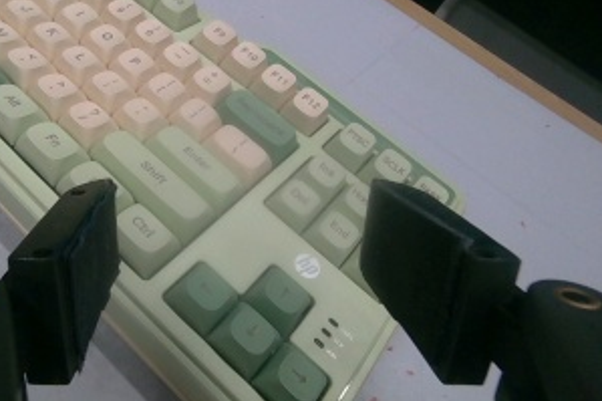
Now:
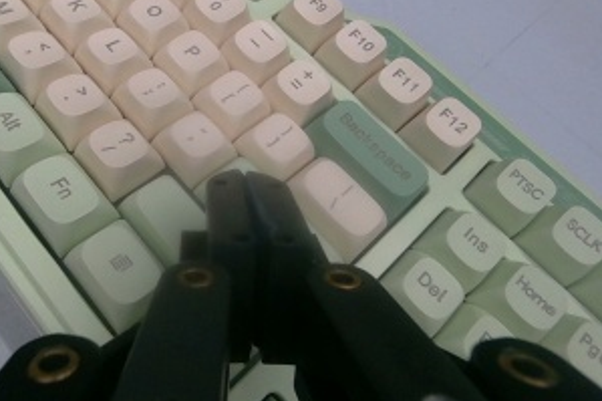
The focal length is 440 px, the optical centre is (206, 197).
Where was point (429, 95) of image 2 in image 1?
[295, 87]
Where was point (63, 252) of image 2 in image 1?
[55, 180]
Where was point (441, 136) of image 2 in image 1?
[303, 110]
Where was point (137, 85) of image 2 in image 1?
[99, 80]
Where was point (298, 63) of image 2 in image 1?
[208, 68]
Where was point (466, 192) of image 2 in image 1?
[324, 147]
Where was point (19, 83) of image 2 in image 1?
[15, 79]
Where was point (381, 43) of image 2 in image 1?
[262, 55]
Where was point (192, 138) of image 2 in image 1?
[138, 111]
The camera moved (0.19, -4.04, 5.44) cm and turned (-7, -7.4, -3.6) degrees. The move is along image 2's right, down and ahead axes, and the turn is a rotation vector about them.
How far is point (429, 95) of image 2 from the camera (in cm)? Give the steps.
Match in image 1: (295, 87)
Lens distortion: small
Corrected for the turn = (295, 87) rotated by (7, 7.4, 3.6) degrees = (370, 31)
Parallax in y = 31 − 95 = -64 px
Pixels from centre = 31 − 197 = -166 px
Depth = (focal length × move down − pixels from centre × move ahead) / parallax = (440 × (-4.04) − (-166) × 5.44) / (-64) = (-1777.6 − (-903.04)) / (-64) = -874.56 / (-64) = 13.7 cm
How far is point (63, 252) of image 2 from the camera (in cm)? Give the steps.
Match in image 1: (55, 180)
Lens distortion: small
Corrected for the turn = (55, 180) rotated by (7, 7.4, 3.6) degrees = (118, 120)
Parallax in y = 120 − 252 = -132 px
Pixels from centre = 120 − 197 = -77 px
Depth = (focal length × move down − pixels from centre × move ahead) / parallax = (440 × (-4.04) − (-77) × 5.44) / (-132) = (-1777.6 − (-418.88)) / (-132) = -1358.72 / (-132) = 10.3 cm
